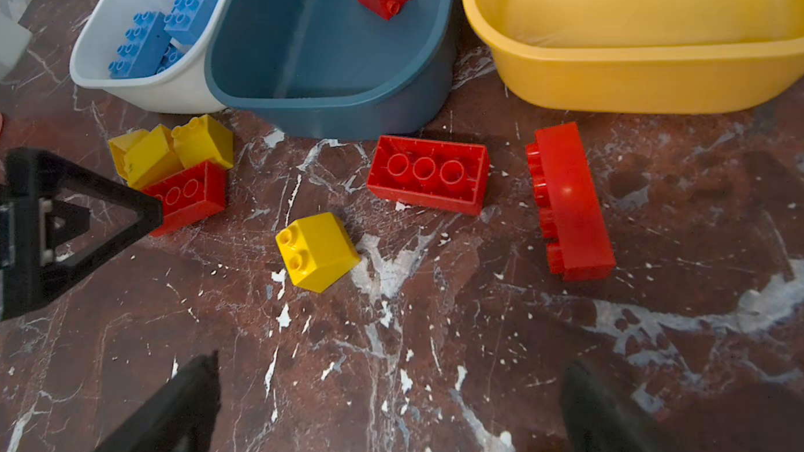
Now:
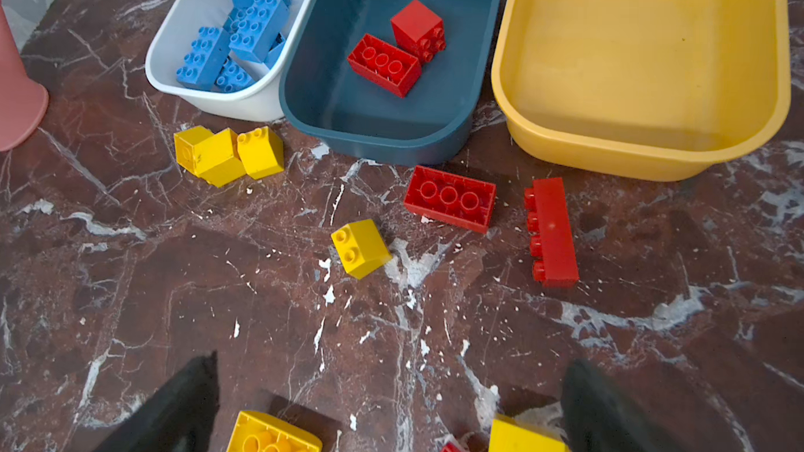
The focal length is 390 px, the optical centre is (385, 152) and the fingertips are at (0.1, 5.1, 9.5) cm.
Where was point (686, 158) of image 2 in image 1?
[759, 53]
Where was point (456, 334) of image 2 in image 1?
[448, 359]
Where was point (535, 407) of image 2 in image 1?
out of view
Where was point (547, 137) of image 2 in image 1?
[544, 59]
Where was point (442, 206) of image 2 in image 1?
[416, 184]
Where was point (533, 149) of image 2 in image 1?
[533, 92]
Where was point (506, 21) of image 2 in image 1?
out of view
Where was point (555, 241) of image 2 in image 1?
[573, 211]
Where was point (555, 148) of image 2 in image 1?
[559, 77]
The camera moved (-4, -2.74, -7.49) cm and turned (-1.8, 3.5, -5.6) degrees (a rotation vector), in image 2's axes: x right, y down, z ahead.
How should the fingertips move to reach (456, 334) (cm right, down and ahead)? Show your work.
Match in image 1: (448, 359)
Lens distortion: small
With the camera's turn undone = (448, 359) rotated by (1.8, -3.5, 5.6) degrees = (404, 346)
Disparity in x = 404 − 456 = -52 px
Pixels from centre = 404 − 385 = 19 px
Depth = (focal length × move right − pixels from centre × move ahead) / disparity = (390 × (-4) − 19 × (-7.49)) / (-52) = (-1560 − (-142.31)) / (-52) = -1417.69 / (-52) = 27.3 cm
Right of the camera ≈ 5.0 cm
Down from the camera ≈ 11.9 cm
Offset = (right, down, depth) − fingertips = (5.0, 11.9, 27.3) − (0.1, 5.1, 9.5) = (4.9, 6.8, 17.8) cm
Between the fingers? no
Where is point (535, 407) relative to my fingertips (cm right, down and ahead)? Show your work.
Match in image 1: out of view, so can't triangulate
Depth by eye ≈ 24.6 cm
Right of the camera ≈ 9.5 cm
Down from the camera ≈ 15.0 cm
Offset = (right, down, depth) − fingertips = (9.5, 15.0, 24.6) − (0.1, 5.1, 9.5) = (9.4, 9.9, 15.1) cm
Between the fingers? no
